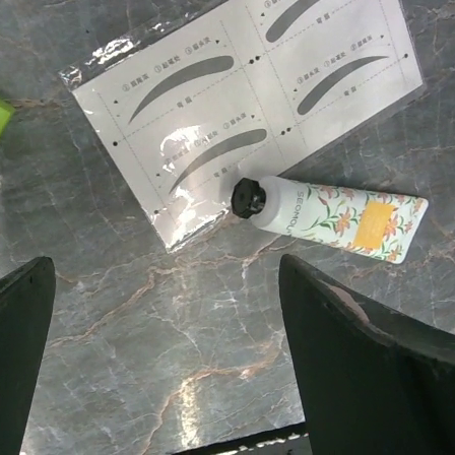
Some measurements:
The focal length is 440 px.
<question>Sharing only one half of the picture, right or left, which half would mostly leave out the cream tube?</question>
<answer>left</answer>
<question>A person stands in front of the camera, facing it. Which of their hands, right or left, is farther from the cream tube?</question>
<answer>right</answer>
